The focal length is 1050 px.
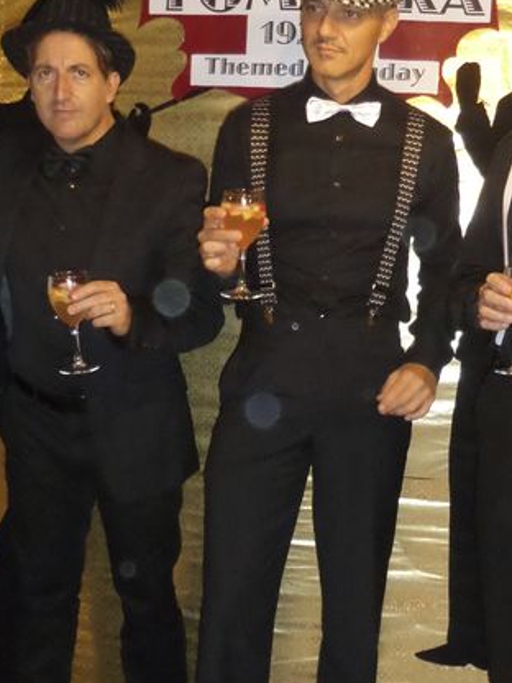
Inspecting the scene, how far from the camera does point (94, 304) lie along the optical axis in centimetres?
222

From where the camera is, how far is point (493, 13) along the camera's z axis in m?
2.82

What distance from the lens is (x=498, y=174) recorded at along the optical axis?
7.77ft

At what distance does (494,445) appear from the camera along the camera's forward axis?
2239 mm

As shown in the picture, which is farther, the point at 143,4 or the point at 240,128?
the point at 143,4

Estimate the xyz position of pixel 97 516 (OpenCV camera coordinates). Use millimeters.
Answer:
(-476, 527, 3210)

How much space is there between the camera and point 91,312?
223cm

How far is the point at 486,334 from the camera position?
2.41 metres

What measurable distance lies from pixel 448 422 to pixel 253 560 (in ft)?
2.76

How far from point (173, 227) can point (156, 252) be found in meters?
0.07

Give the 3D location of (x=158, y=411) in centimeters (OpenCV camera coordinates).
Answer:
(-23, 16, 250)

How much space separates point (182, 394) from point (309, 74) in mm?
822

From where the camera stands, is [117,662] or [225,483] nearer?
[225,483]

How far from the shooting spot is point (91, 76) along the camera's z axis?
2.45 m

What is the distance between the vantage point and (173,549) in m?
2.61

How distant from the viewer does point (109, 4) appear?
119 inches

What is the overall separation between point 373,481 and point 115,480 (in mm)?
608

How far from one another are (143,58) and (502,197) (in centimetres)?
123

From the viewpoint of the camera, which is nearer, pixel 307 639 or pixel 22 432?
pixel 22 432

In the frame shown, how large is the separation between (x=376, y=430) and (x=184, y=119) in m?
1.20

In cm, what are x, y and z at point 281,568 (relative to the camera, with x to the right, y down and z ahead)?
(6, 52, 240)
